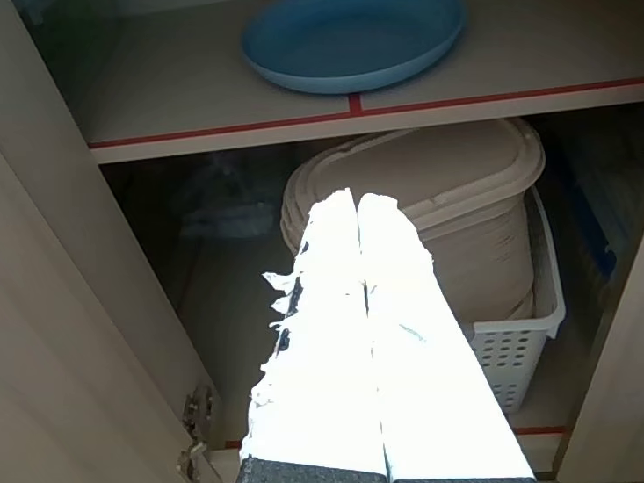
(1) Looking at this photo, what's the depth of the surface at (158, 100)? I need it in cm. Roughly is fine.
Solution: around 50 cm
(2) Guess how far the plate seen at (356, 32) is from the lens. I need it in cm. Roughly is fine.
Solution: around 54 cm
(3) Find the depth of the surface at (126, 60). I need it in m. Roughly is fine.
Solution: around 0.57 m
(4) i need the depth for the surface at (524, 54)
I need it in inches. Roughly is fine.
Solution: around 19 in
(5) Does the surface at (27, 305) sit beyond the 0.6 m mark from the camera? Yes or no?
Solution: no
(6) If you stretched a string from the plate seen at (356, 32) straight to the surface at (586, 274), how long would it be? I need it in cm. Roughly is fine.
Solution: around 38 cm
